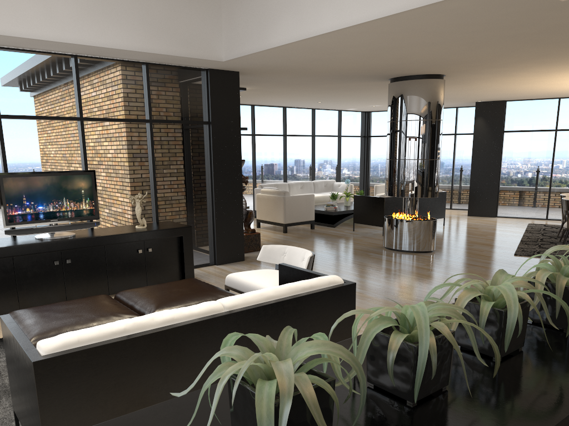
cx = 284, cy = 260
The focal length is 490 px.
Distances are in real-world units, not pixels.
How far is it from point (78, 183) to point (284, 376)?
5246mm

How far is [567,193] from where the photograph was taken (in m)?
9.25

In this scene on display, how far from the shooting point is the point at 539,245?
8.36 metres

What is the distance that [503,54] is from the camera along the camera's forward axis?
5.82 m

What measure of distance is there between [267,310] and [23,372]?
4.29 feet

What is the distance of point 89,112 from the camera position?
5857 millimetres

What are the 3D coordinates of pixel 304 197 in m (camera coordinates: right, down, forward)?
(0.42, -1.30, 10.13)

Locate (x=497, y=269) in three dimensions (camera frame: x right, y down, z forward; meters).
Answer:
(2.95, 0.13, 6.82)

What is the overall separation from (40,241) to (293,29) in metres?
3.42

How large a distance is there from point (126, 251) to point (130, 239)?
0.18 metres

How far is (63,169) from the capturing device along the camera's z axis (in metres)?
5.78

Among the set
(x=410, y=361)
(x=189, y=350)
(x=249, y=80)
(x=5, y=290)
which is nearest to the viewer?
(x=410, y=361)

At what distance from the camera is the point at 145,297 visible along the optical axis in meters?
4.04

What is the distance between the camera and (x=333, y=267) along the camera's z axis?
7.04m

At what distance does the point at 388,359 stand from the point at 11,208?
16.7 feet

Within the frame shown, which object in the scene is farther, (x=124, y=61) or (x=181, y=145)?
(x=181, y=145)

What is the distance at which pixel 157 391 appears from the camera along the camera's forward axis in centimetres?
254

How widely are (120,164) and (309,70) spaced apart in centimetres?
292

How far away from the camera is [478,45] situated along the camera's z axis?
531 centimetres

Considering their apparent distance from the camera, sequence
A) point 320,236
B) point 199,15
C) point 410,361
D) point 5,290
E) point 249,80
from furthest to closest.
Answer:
point 320,236
point 249,80
point 199,15
point 5,290
point 410,361

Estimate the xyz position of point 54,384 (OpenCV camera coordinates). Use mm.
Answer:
(-1036, 563, 2211)

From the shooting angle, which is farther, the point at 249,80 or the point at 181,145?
the point at 249,80

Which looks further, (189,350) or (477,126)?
(477,126)
